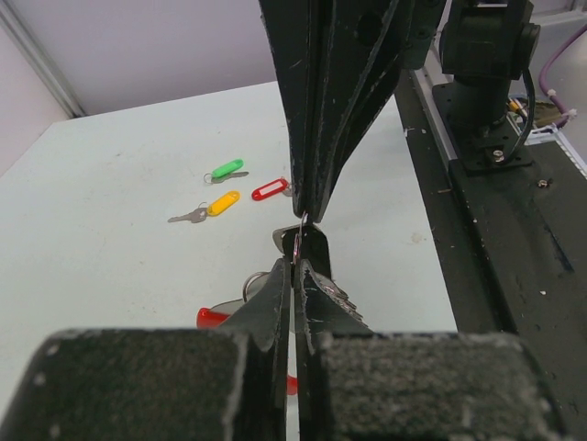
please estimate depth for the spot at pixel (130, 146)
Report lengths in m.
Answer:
0.623 m.
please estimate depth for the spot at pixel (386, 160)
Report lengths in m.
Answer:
0.453 m.
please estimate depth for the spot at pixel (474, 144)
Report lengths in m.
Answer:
0.418 m.
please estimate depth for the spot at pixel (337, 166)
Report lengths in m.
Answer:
0.156 m.
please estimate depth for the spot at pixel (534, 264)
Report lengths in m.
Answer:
0.308 m.
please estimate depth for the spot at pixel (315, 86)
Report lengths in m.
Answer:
0.127 m.
